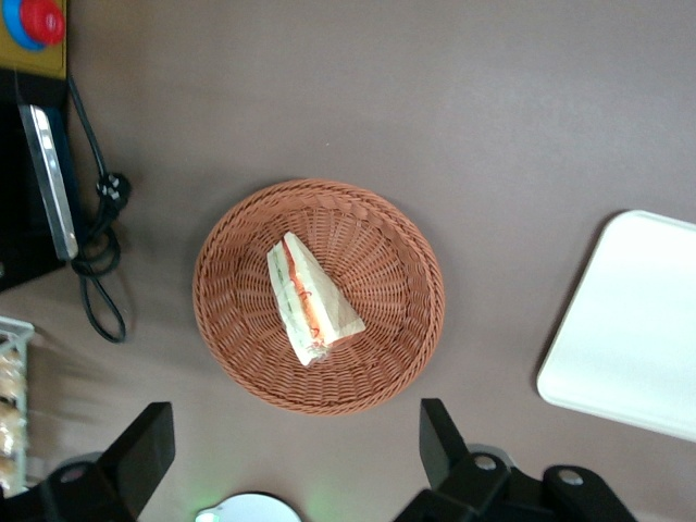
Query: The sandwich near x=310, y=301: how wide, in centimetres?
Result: Approximately 7.1 centimetres.
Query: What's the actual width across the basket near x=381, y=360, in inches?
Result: Approximately 11.4 inches.
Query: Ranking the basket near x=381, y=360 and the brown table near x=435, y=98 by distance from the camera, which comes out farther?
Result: The basket.
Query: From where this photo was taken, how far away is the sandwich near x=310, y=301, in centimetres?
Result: Approximately 44.1 centimetres.
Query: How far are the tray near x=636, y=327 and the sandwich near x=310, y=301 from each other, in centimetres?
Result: Approximately 41.2 centimetres.
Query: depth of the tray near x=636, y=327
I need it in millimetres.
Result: Approximately 526 millimetres.
